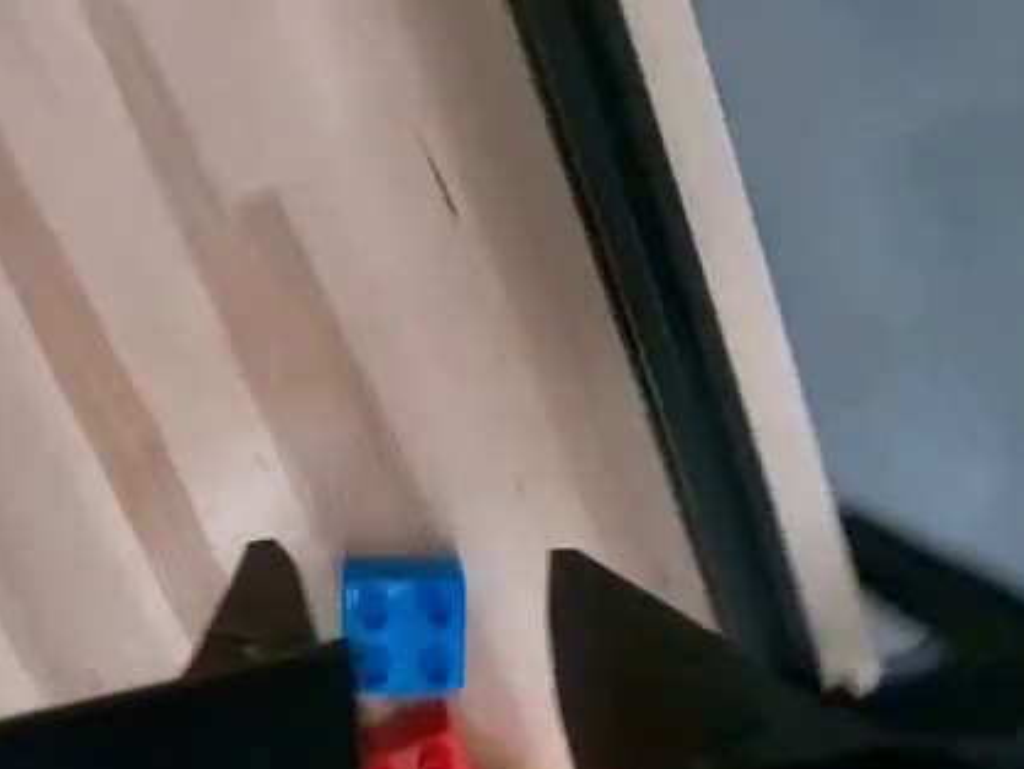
Determine the physical width of the blue block. (Unit: centimetres) Reply in plain English. Side to side, the width of the blue block is about 3cm.
